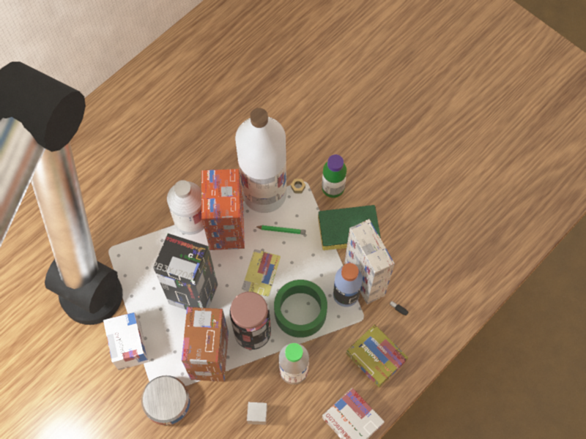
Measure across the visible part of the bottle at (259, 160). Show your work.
Physical span ≈ 8.5 cm
Endpoints: (238, 161), (285, 159)
Apparent span = √((285 − 238)² + (161 − 159)²) = 47 px
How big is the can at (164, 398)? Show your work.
Physical span ≈ 8.8 cm
Endpoints: (152, 379), (179, 420)
Apparent span = √((179 − 152)² + (420 − 379)²) = 49 px
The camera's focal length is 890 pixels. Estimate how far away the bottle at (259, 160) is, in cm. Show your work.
Depth = focal length × physical span ÷ apparent span = 890 × 8.5 ÷ 47 = 161.0 cm
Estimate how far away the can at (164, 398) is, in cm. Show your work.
Depth = focal length × physical span ÷ apparent span = 890 × 8.8 ÷ 49 = 159.8 cm
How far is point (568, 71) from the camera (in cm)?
188.4
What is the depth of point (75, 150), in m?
1.813
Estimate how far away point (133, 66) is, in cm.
188.9
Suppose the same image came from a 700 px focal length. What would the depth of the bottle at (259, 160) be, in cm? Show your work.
Depth = focal length × physical span ÷ apparent span = 700 × 8.5 ÷ 47 = 126.6 cm
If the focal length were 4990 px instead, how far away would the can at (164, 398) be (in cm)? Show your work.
Depth = focal length × physical span ÷ apparent span = 4990 × 8.8 ÷ 49 = 896.2 cm
